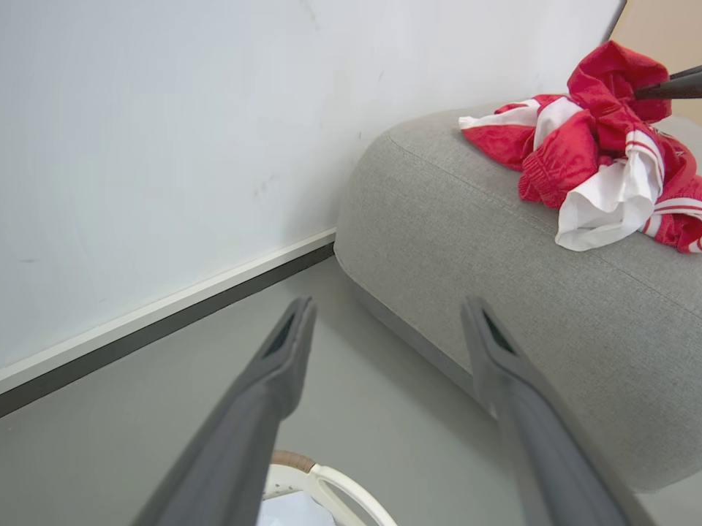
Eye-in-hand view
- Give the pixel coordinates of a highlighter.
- Highlighter not visible.
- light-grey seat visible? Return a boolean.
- True
